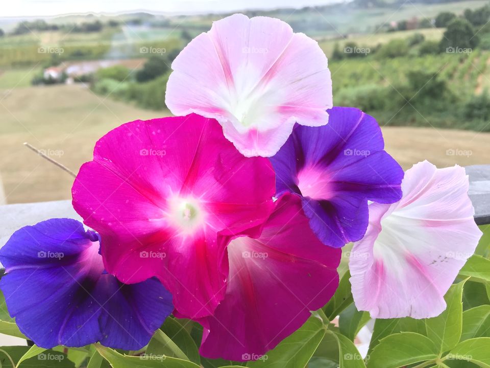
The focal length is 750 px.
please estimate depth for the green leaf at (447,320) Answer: about 11.5in
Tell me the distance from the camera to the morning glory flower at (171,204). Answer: about 10.0in
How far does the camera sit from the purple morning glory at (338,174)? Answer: about 10.6in
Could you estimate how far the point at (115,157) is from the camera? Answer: about 9.7in
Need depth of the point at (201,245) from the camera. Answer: about 9.8in
